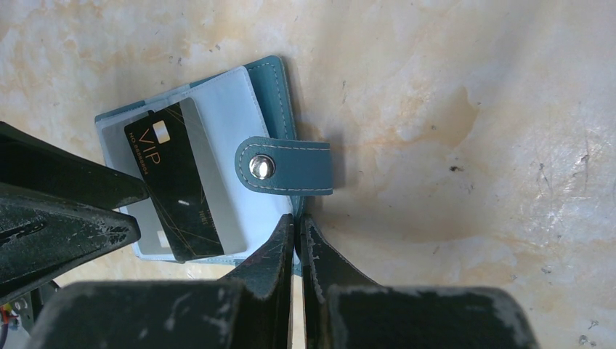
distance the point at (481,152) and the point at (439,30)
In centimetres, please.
Approximately 4.5 centimetres.
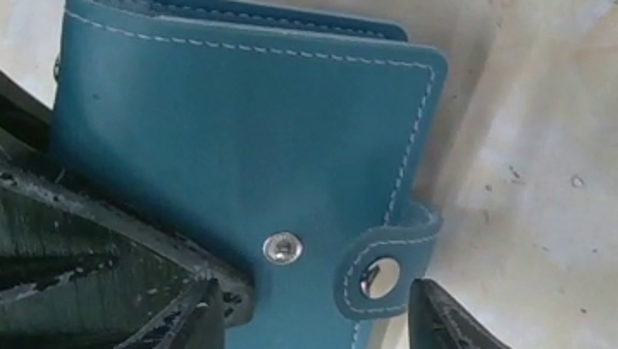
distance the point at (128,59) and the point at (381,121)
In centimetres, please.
Approximately 5.0 centimetres.
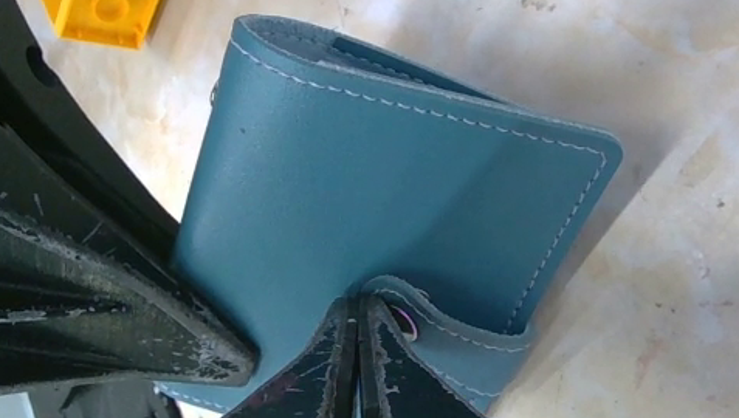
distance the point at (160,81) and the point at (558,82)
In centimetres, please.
Approximately 17.3 centimetres.
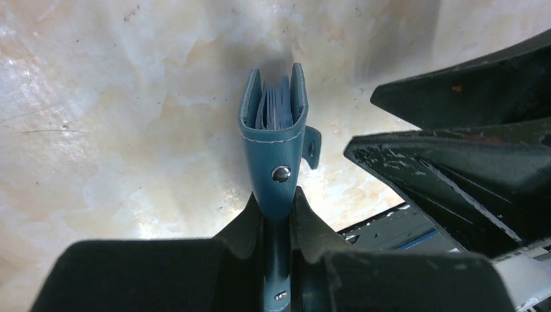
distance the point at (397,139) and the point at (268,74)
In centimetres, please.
Approximately 7.6 centimetres.
